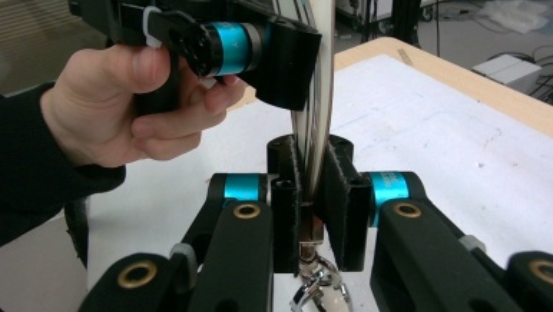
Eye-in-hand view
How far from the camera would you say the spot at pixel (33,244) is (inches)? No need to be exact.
48 in
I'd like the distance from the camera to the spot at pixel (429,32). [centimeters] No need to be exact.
203 cm
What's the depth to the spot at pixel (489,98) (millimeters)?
433 mm
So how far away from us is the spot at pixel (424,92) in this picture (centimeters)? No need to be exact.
44 cm
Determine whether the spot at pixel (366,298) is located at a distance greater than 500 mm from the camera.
No
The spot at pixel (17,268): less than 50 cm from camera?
No
